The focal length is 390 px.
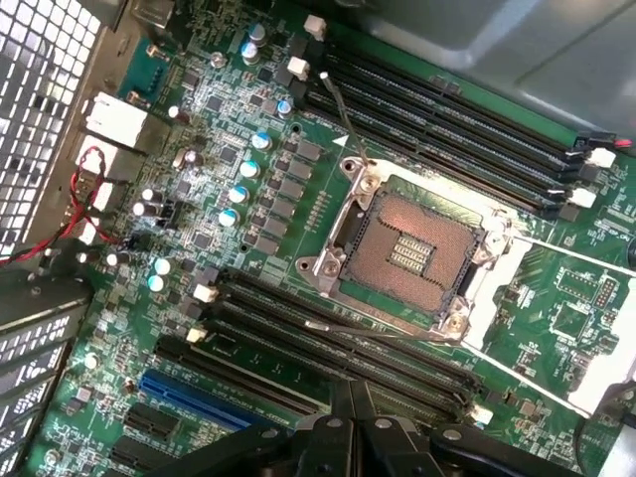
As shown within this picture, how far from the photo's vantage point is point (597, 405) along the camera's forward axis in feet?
0.510

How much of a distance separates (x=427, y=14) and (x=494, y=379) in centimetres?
18.3

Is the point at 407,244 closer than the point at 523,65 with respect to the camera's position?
No

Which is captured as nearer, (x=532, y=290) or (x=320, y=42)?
(x=320, y=42)

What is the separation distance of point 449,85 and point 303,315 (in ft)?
0.455

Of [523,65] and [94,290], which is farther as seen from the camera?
[94,290]

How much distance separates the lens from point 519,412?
0.683 feet

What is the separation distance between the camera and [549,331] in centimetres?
20.6

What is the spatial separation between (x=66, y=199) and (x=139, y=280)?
0.053 m

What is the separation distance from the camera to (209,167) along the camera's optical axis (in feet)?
0.661

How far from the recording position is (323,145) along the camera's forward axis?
20.0cm

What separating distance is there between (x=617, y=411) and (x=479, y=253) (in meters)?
0.115

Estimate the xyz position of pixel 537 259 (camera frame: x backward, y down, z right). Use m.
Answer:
(-0.203, 0.009, 0.115)

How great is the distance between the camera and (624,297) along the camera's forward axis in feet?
0.667

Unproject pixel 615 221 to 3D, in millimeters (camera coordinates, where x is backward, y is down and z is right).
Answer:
(-201, -11, 155)

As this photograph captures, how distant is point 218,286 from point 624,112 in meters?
0.202

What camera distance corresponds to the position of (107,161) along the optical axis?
0.174 meters

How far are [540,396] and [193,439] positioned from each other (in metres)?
0.189

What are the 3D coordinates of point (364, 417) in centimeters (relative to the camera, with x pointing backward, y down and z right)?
(-11.6, 5.2, 1.4)

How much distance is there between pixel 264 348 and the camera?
20.3 cm

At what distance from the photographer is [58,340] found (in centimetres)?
19.3
